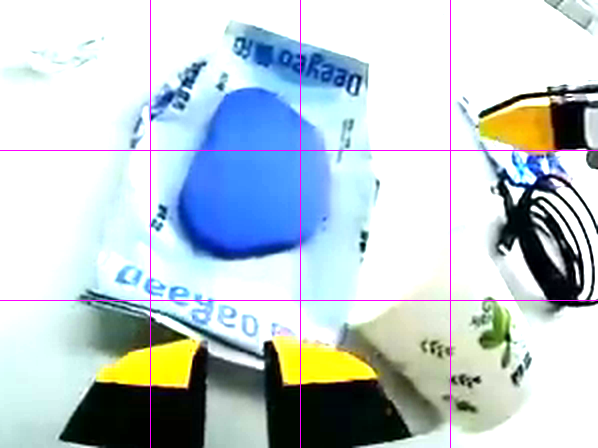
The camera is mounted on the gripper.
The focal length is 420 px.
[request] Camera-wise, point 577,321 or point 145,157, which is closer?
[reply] point 145,157
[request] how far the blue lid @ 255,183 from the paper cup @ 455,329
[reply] 11.4 cm
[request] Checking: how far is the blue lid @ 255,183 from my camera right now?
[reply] 20.2 cm
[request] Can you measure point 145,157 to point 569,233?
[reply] 35.8 cm
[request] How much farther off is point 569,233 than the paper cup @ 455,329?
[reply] 18.2 cm
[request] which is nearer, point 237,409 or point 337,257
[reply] point 237,409
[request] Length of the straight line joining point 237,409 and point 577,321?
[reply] 27.1 cm
